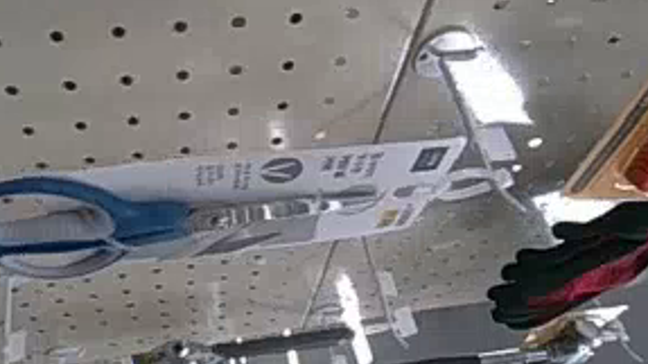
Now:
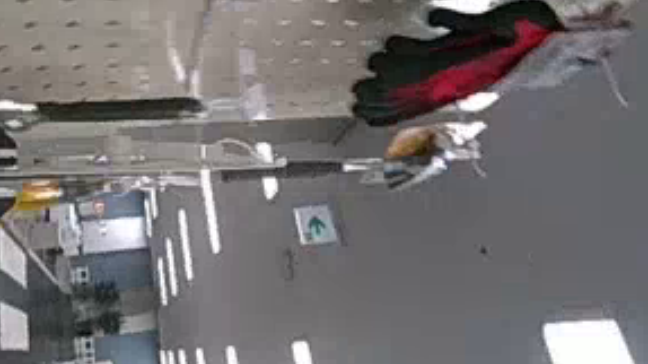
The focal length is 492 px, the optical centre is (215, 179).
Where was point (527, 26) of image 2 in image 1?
out of view
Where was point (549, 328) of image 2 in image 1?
out of view
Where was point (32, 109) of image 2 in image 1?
[210, 350]
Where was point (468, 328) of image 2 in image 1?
out of view
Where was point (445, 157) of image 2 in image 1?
[593, 344]
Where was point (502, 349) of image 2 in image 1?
out of view
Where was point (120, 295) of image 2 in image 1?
out of view
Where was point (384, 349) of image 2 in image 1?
out of view
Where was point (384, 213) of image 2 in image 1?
out of view
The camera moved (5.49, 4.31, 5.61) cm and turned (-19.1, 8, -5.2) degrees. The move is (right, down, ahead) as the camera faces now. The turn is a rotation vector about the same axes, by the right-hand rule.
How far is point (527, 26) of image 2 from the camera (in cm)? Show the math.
In image 1: out of view, so can't triangulate
Depth ≈ 33.2 cm
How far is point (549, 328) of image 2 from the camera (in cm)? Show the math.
In image 1: out of view, so can't triangulate
Depth ≈ 152.5 cm
